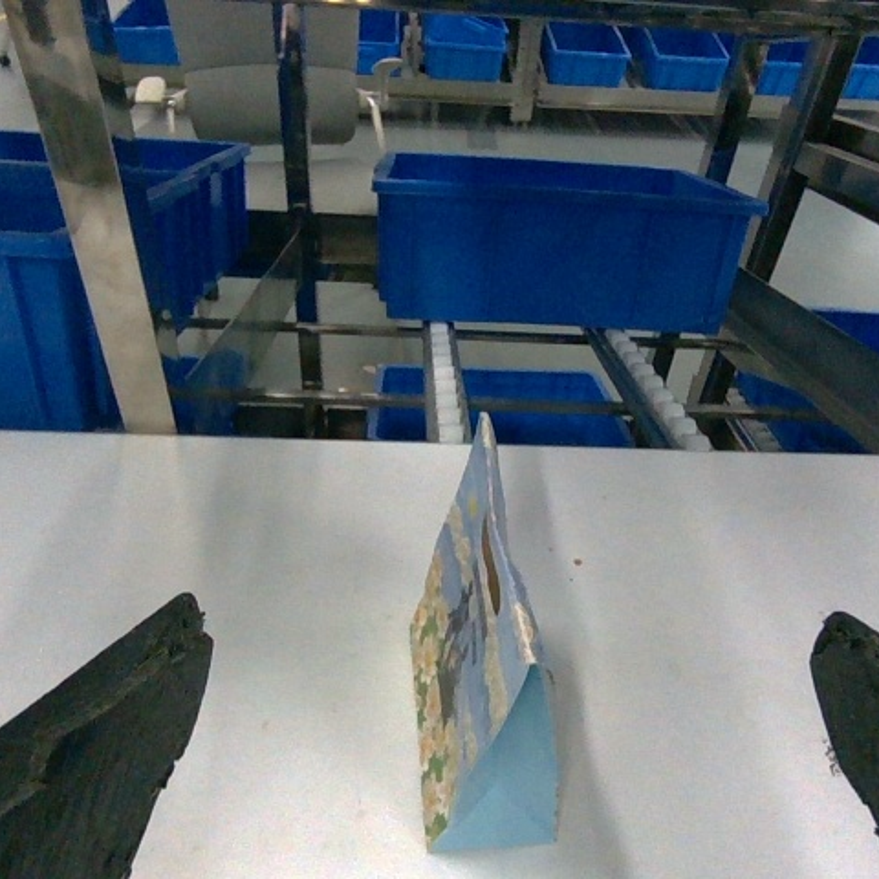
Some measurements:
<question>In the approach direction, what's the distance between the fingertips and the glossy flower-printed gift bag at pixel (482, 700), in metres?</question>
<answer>0.113</answer>
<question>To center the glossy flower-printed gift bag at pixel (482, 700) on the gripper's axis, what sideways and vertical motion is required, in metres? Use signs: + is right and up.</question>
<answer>[0.002, -0.145]</answer>
